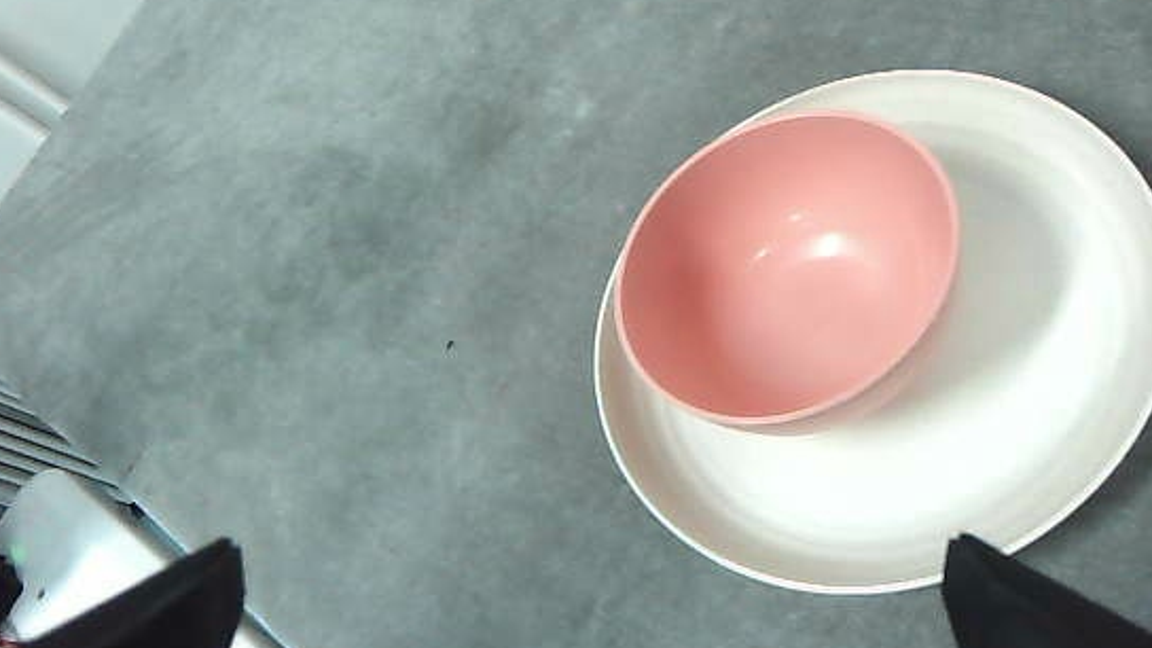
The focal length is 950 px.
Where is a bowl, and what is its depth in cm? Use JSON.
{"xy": [788, 267], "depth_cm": 38.4}
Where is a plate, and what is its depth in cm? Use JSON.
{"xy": [1042, 384], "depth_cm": 31.9}
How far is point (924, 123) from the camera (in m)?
0.373
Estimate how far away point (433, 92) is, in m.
0.540
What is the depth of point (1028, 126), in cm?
34.4
